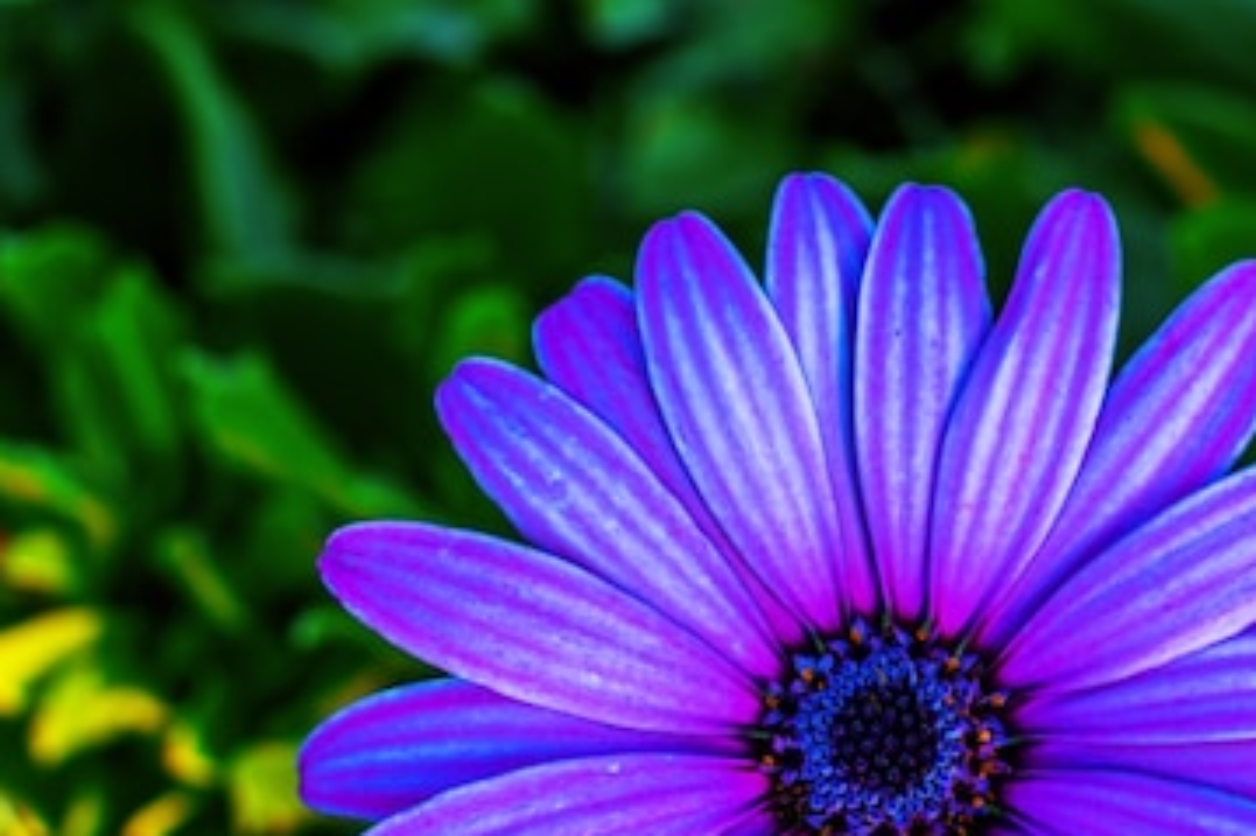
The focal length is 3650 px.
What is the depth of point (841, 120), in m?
0.332
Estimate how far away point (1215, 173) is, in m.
0.283
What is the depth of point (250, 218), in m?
0.297
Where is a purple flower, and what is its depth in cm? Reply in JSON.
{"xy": [900, 743], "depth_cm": 19.3}
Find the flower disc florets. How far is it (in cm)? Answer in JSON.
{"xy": [883, 743], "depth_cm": 19.3}
